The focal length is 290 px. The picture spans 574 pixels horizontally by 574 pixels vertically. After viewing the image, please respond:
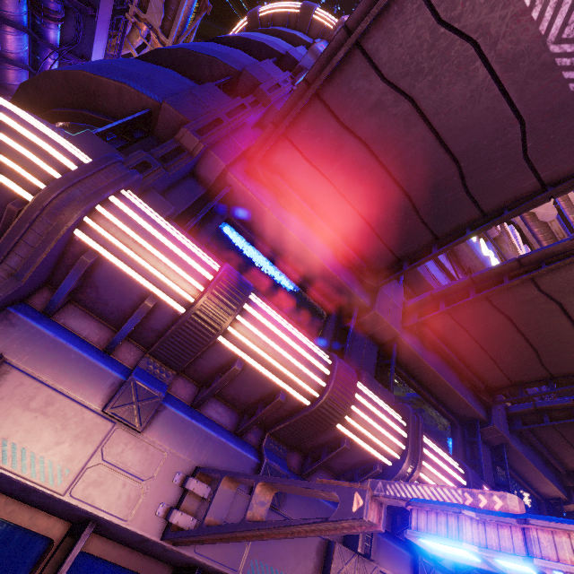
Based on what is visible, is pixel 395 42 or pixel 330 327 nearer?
pixel 395 42

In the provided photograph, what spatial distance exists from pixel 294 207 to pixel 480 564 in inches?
216

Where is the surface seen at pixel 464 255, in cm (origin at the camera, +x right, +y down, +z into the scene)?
(614, -110, 995)

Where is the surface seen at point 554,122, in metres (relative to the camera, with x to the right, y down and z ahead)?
(3.68, -2.26, 3.94)

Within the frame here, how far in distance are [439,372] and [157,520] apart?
6.68 m

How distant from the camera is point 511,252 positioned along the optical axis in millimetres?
11414

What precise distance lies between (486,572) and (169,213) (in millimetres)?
8241

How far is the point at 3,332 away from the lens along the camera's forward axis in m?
2.52

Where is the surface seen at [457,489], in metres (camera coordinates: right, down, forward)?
(0.73, 0.86, 1.22)

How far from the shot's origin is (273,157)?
5520 millimetres

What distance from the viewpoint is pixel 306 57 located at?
7652mm

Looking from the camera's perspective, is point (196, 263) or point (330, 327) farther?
point (330, 327)

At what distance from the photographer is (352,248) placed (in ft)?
20.7

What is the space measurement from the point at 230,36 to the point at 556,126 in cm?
914

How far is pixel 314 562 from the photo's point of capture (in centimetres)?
344

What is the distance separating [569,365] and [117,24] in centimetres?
8241

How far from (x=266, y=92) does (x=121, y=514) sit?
765 centimetres

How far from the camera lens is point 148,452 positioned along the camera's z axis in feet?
9.34

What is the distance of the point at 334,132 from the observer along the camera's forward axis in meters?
4.97

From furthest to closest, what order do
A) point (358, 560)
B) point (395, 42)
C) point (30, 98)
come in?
point (30, 98) → point (395, 42) → point (358, 560)

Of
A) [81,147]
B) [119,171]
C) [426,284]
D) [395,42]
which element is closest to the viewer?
[119,171]

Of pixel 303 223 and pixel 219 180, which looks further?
pixel 303 223

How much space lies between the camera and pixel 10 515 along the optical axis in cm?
251
